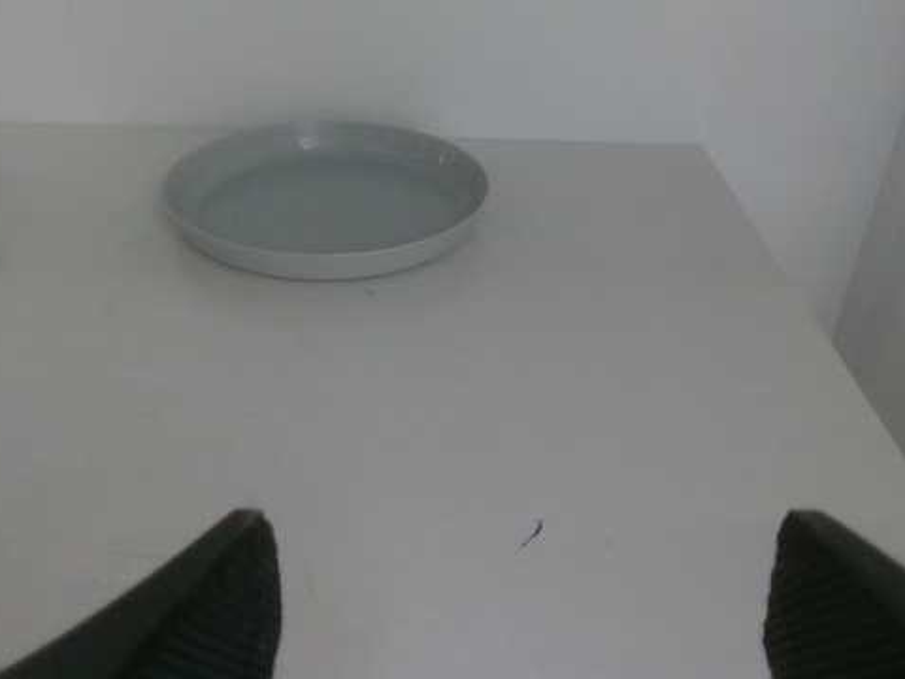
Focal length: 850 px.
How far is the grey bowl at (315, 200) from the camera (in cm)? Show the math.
True size ≈ 18.1 cm
Edge pixels: (166, 201), (483, 201)
Apparent size = 483 − 166 = 317 px
Distance = focal length × true size / apparent size = 850 × 18.1 / 317 = 48.5 cm
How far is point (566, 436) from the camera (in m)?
0.355
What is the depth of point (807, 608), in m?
0.106
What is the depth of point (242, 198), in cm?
52.0
